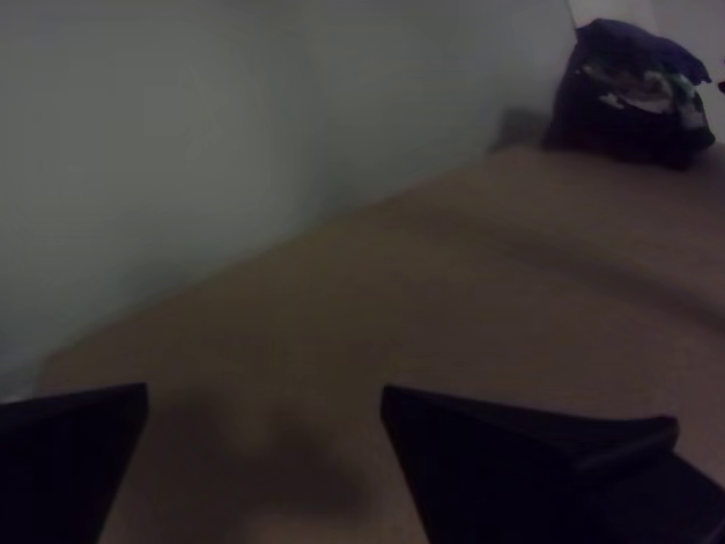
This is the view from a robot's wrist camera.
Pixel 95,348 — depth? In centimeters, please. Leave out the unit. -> 34.8
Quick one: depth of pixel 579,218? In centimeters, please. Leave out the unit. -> 38.4
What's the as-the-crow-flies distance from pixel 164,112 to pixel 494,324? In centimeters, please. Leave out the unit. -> 55.7
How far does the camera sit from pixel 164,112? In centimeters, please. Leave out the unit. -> 53.7
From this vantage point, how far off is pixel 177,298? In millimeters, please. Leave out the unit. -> 420
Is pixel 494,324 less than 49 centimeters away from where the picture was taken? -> Yes
